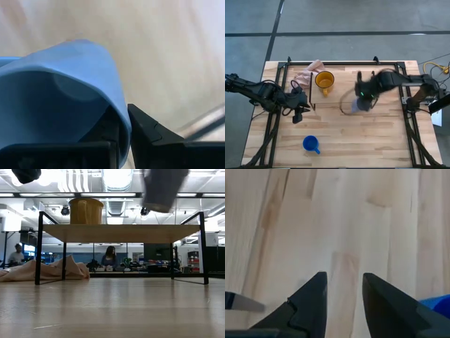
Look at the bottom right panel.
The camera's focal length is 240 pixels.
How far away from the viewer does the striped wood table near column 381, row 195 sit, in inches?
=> 15.6 inches.
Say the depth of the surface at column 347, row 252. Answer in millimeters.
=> 362 millimeters.
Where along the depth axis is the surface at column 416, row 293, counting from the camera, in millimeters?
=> 366 millimeters.
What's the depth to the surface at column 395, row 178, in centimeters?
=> 41.1 centimeters.
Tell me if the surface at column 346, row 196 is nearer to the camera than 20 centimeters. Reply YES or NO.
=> NO.
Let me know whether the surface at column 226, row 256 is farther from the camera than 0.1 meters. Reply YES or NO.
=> YES.
